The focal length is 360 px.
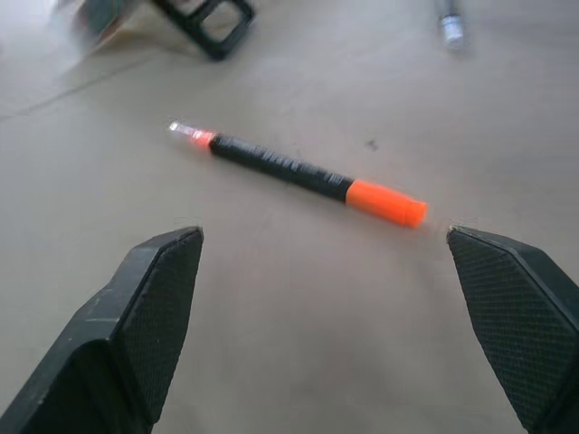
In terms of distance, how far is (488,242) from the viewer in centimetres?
8.3

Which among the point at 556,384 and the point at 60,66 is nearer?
the point at 556,384

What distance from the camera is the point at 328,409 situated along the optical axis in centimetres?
7.7

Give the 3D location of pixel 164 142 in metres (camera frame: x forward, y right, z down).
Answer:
(0.199, -0.070, -0.043)

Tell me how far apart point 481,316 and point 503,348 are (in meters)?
0.010

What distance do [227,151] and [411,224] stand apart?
0.095m

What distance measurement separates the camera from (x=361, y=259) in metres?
0.129

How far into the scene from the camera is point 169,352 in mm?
74

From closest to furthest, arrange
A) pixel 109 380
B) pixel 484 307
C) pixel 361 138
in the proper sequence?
1. pixel 109 380
2. pixel 484 307
3. pixel 361 138

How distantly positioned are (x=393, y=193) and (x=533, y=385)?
0.291 ft

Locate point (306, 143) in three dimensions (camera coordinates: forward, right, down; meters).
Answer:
(0.184, 0.009, -0.039)

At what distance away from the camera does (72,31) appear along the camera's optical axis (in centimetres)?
29.0

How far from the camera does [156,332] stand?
0.068 metres

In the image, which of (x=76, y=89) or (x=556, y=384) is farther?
(x=76, y=89)

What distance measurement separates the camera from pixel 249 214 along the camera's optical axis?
0.155 meters

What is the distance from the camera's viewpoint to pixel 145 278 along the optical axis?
6.7 centimetres

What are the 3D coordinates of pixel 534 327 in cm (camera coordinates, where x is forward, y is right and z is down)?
(6.5, 4.5, 2.0)

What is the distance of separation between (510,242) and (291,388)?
0.194 ft

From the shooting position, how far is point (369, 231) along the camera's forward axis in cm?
14.1

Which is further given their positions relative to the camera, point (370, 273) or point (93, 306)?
point (370, 273)

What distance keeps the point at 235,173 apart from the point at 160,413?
122mm

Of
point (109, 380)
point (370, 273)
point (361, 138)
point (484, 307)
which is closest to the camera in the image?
point (109, 380)
